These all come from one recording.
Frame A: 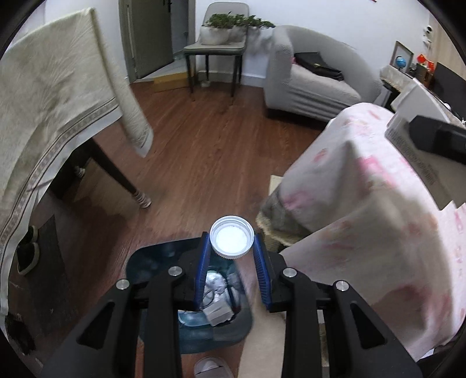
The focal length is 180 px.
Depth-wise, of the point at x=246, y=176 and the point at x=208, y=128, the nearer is the point at x=246, y=176.
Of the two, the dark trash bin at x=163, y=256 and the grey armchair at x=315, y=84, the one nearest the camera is the dark trash bin.
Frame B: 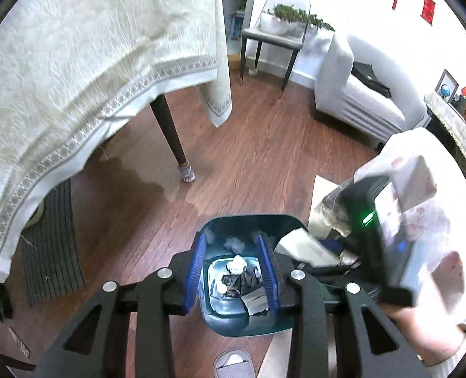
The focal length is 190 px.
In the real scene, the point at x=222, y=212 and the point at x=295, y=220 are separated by 347 millimetres, point to point.
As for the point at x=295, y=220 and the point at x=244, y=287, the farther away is the point at x=244, y=287.
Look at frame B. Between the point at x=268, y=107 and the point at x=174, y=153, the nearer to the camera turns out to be the point at x=174, y=153.
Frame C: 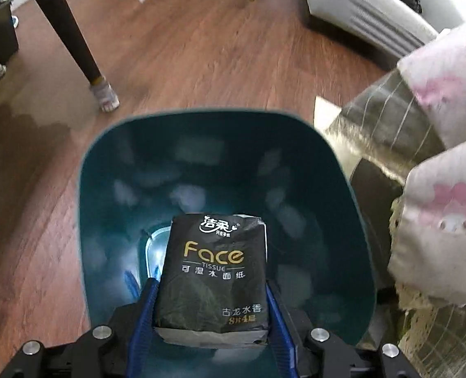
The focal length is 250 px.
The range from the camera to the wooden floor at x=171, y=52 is 655 millimetres.
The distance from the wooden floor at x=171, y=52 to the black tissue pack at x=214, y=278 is 725 millimetres.
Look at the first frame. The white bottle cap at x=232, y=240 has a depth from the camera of 127 millimetres.
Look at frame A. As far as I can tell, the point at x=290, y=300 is 62 millimetres from the camera.
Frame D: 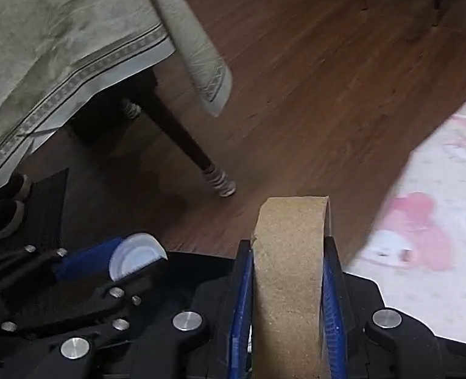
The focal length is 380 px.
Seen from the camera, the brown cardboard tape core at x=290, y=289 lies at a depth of 106 millimetres.
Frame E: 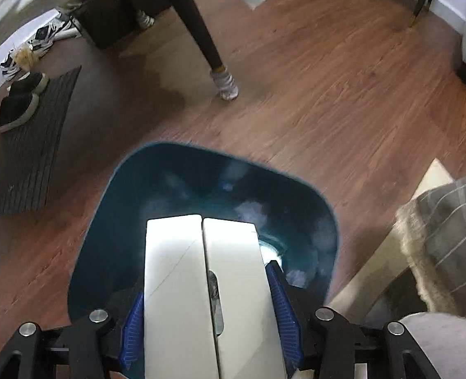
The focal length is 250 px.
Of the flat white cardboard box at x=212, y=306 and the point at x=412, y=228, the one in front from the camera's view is the flat white cardboard box at x=212, y=306.
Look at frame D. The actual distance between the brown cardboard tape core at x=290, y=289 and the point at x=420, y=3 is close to 1472 millimetres.
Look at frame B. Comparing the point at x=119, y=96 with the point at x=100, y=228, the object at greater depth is the point at x=100, y=228.
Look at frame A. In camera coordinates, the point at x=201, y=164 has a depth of 834 millimetres.
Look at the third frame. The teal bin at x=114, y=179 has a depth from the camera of 226 millimetres.
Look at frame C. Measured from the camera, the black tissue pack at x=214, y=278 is 111 millimetres away.
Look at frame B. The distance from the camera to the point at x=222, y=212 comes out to 673 millimetres.
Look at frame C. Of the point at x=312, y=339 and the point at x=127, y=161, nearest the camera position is the point at x=312, y=339.
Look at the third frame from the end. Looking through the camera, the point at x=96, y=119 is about 510 millimetres away.
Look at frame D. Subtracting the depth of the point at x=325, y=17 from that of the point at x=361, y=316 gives -1200 millimetres.
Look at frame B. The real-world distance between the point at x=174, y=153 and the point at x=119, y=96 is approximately 394 millimetres.
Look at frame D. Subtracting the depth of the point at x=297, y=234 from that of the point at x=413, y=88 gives 810 millimetres.
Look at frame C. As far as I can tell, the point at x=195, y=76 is 627 millimetres from the camera.
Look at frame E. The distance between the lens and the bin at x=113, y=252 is 262 millimetres.
